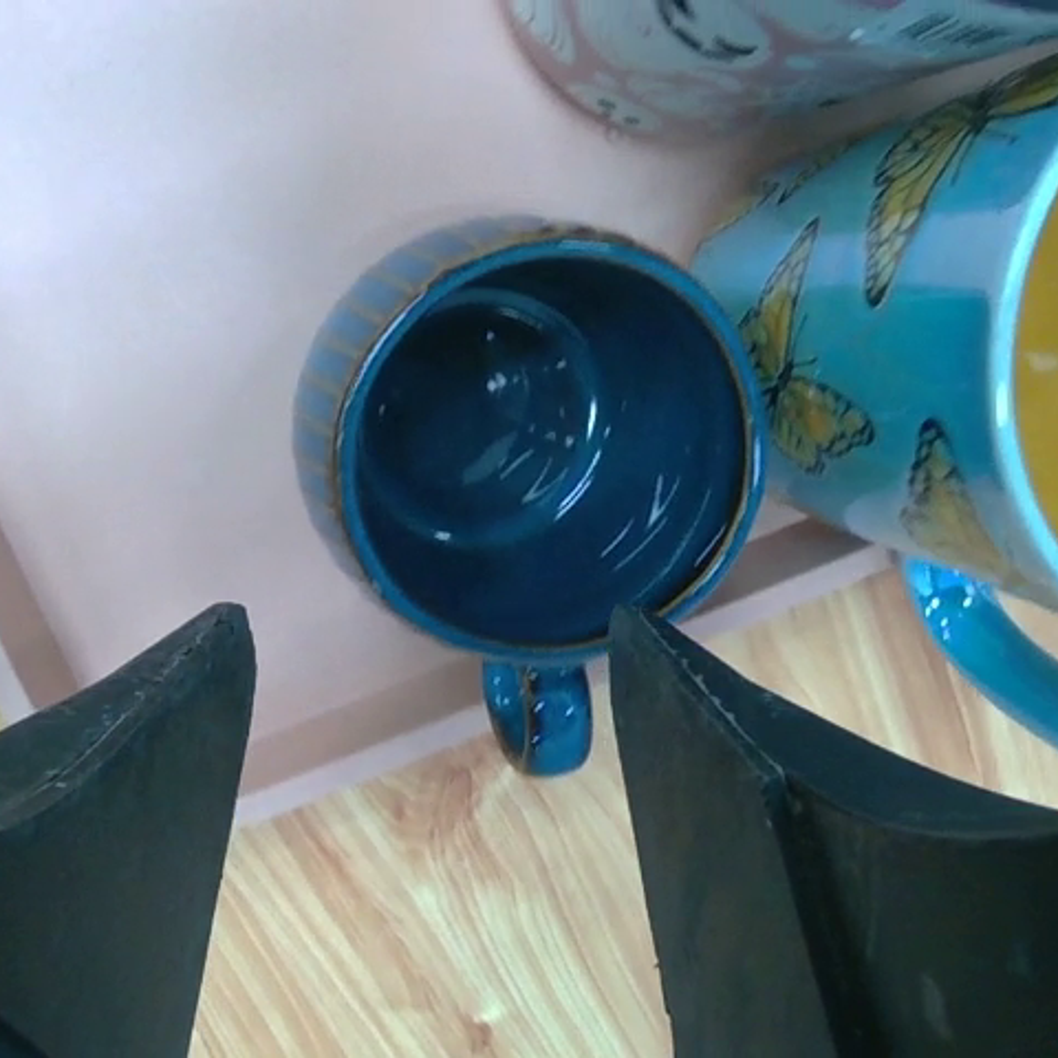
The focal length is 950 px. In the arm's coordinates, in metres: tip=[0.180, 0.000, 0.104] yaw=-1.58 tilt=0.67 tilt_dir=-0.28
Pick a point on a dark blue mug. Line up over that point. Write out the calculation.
Dark blue mug: pixel (538, 441)
Going straight down, the gripper lands at: (392, 620)
Gap right in the picture ≈ 0.040 m
Gap up in the picture ≈ 0.021 m
Picture right, in the arm's axes = (cos(yaw), sin(yaw)) = (cos(-1.58), sin(-1.58)) = (-0.009, -1.000)
Picture up, in the arm's axes = (-sin(yaw), cos(yaw)) = (1.000, -0.009)
Move = gap right * picture right + gap up * picture up = 0.040 * (-0.009, -1.000) + 0.021 * (1.000, -0.009) = (0.021, -0.040) m
New position = tip + move = (0.180, 0.000) + (0.021, -0.040) = (0.201, -0.040) m
Distance to move = sqrt(0.021^2 + (-0.040)^2) = 0.045 m
Lined up before the move (within 0.02 m)? 0.045 >= 0.02, so no
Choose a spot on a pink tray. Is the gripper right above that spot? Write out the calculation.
Pink tray: pixel (87, 265)
Going straight down, the gripper lands at: (392, 620)
Gap right in the picture ≈ -0.054 m
Gap up in the picture ≈ 0.060 m
Picture right, in the arm's axes = (cos(yaw), sin(yaw)) = (cos(-1.58), sin(-1.58)) = (-0.009, -1.000)
Picture up, in the arm's axes = (-sin(yaw), cos(yaw)) = (1.000, -0.009)
Move = gap right * picture right + gap up * picture up = -0.054 * (-0.009, -1.000) + 0.060 * (1.000, -0.009) = (0.060, 0.053) m
New position = tip + move = (0.180, 0.000) + (0.060, 0.053) = (0.240, 0.053) m
Distance to move = sqrt(0.060^2 + 0.053^2) = 0.080 m
Lined up (within 0.02 m)? 0.080 >= 0.02, so no
